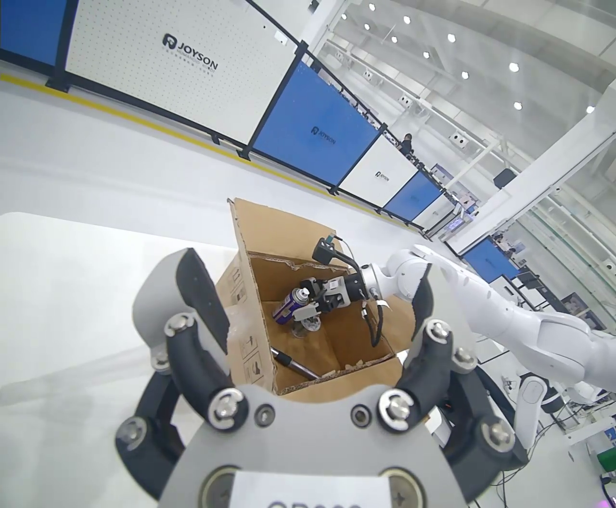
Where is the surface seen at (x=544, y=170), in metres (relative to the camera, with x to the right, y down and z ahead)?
(4.622, -1.695, 4.265)

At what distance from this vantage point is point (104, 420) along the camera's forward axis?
275 millimetres

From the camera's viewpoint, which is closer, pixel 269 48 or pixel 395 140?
pixel 269 48

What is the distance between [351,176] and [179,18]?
2.394 metres

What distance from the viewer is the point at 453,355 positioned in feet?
0.263

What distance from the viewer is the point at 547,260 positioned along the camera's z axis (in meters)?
5.618

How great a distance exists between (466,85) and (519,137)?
2375 mm

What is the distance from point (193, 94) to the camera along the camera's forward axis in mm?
1821

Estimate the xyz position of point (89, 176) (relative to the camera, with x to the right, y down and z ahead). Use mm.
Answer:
(-1197, -418, 1157)

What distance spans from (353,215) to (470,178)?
5.084 metres

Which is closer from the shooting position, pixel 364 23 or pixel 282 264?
pixel 282 264

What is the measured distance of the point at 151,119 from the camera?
1.808 m

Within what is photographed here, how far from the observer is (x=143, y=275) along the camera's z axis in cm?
42.7

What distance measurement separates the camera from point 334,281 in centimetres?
47.3

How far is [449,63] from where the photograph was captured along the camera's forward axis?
631.2 centimetres

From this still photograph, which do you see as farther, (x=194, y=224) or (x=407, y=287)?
(x=194, y=224)

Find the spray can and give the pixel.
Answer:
(288,305)

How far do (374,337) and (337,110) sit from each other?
2.600 metres
